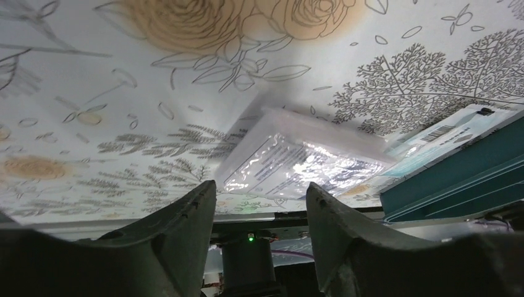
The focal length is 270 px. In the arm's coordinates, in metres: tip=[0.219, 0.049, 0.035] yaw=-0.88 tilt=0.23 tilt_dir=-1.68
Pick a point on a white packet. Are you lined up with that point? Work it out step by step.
White packet: pixel (297, 150)
Going straight down, the gripper lands at: (257, 173)
Gap right in the image ≈ 0.021 m
Gap up in the image ≈ 0.020 m
Image right, in the arm's axes = (cos(yaw), sin(yaw)) = (cos(-0.88), sin(-0.88)) = (0.637, -0.771)
Image up, in the arm's axes = (-sin(yaw), cos(yaw)) = (0.771, 0.637)
Move = gap right * image right + gap up * image up = 0.021 * (0.637, -0.771) + 0.020 * (0.771, 0.637) = (0.029, -0.003) m
Goal = tip + move = (0.219, 0.049) + (0.029, -0.003) = (0.248, 0.046) m
Distance to move = sqrt(0.029^2 + (-0.003)^2) = 0.029 m
Lined up (within 0.02 m)? 0.029 >= 0.02, so no
